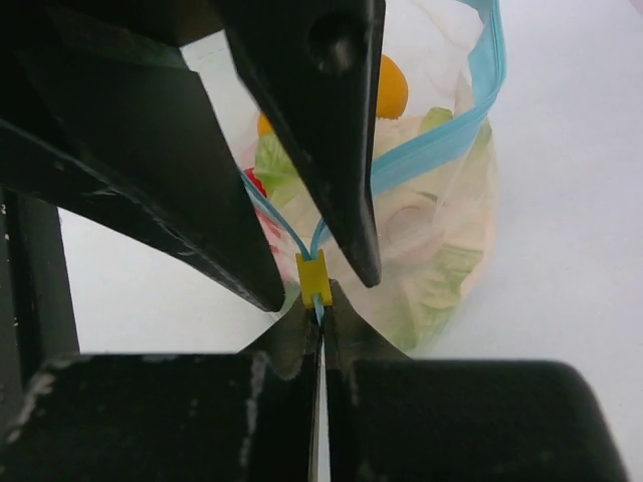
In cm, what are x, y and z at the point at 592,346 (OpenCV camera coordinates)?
(23.4, 9.3, 34.1)

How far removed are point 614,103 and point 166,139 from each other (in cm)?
51.5

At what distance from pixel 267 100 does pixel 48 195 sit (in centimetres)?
5.0

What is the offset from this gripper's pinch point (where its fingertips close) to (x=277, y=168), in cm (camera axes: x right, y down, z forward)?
(-2.4, -5.6, 6.0)

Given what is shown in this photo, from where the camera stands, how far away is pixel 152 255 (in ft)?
1.12

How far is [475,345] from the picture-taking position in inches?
13.20

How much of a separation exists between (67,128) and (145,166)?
1.7 centimetres

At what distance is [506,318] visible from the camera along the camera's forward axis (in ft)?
1.13

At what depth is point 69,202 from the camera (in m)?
0.08

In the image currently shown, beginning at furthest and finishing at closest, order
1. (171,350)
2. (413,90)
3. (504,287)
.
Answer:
(413,90), (504,287), (171,350)

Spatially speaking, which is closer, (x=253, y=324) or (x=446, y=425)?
(x=446, y=425)

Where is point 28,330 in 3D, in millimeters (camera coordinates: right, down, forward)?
(-243, 74, 319)

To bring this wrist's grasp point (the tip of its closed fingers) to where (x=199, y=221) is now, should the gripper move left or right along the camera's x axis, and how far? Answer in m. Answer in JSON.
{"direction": "left", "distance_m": 0.029}

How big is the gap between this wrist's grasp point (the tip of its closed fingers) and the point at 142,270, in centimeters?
24.4

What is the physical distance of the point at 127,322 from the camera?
0.32 meters

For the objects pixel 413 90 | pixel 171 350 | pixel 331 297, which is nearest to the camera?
pixel 331 297

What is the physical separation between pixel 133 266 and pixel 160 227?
0.28m

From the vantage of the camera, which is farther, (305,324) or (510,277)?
(510,277)

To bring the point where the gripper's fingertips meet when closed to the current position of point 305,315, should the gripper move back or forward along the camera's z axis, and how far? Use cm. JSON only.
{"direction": "back", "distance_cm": 4.4}

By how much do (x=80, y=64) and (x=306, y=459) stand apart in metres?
0.08

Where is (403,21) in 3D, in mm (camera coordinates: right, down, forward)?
(92, -259, 462)

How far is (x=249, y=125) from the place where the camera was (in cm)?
39.7

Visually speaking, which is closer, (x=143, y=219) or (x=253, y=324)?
(x=143, y=219)

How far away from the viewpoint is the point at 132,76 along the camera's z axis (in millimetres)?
82

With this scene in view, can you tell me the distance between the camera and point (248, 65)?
6.2 centimetres

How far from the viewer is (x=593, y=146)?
1.360 feet

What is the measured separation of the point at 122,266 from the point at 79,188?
291 millimetres
